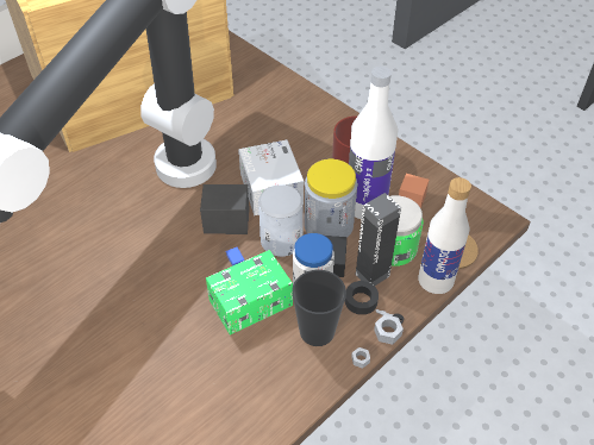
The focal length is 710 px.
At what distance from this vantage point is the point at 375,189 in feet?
4.041

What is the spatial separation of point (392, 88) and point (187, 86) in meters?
1.775

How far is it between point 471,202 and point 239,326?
0.498 m

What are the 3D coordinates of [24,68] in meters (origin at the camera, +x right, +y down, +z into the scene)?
(-0.607, -0.343, 1.578)

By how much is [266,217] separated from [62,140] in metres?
0.518

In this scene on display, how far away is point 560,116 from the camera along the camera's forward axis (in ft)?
9.030

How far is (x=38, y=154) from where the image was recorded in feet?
2.901

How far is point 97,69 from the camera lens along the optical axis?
0.964m

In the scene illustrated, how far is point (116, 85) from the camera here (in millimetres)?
1346

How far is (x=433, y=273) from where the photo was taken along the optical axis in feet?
3.767

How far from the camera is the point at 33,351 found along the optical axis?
1.111 meters

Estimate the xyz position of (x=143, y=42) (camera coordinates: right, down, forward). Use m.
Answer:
(-0.284, -0.333, 1.312)

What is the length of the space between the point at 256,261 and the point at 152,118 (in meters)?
0.326

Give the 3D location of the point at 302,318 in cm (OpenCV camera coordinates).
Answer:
(0.9, 14.2, 105.8)

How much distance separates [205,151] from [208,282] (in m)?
0.331

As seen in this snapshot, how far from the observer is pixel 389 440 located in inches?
74.81

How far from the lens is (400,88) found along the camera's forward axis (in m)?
2.858

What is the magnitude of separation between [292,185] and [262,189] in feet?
0.178
